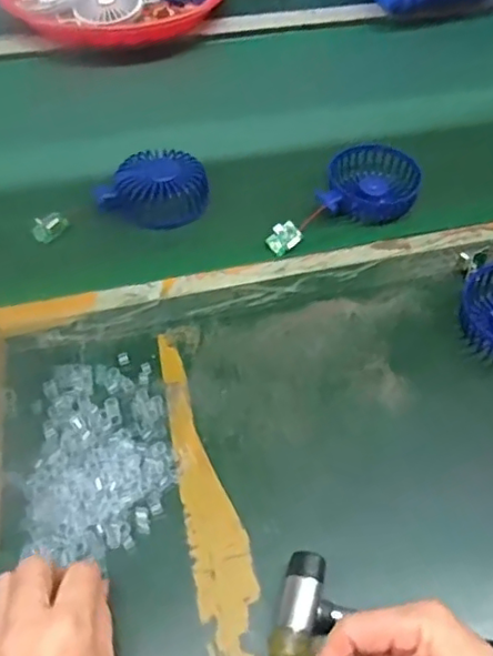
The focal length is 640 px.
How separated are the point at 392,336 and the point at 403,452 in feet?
0.336

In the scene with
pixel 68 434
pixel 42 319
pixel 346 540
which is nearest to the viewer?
pixel 346 540

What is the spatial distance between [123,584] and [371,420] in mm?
202

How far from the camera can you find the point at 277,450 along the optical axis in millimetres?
457

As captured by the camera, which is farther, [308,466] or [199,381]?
[199,381]

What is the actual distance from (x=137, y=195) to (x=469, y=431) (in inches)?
13.79

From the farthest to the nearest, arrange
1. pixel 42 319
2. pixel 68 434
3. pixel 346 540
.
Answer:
pixel 42 319 > pixel 68 434 > pixel 346 540

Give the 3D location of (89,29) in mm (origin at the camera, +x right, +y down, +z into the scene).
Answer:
(-190, -363, 779)

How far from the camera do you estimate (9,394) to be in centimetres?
48.2

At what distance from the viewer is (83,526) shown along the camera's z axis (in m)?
0.422

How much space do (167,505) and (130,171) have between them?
12.70 inches

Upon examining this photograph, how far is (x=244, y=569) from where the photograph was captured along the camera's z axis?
41.1 centimetres

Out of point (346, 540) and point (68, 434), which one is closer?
point (346, 540)

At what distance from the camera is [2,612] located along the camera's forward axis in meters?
0.339

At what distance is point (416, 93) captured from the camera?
0.988 m

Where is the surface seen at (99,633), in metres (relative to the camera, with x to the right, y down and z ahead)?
(-0.077, 0.160, 0.345)

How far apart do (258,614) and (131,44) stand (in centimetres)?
69.0

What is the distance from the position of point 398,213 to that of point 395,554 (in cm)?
32.2

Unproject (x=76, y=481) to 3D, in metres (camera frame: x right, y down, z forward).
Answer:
(-0.113, 0.102, 0.436)

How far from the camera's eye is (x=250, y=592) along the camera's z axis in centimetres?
40.2

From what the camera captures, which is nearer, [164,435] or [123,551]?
[123,551]

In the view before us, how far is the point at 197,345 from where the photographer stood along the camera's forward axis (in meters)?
0.510

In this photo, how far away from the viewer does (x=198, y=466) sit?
1.485 ft
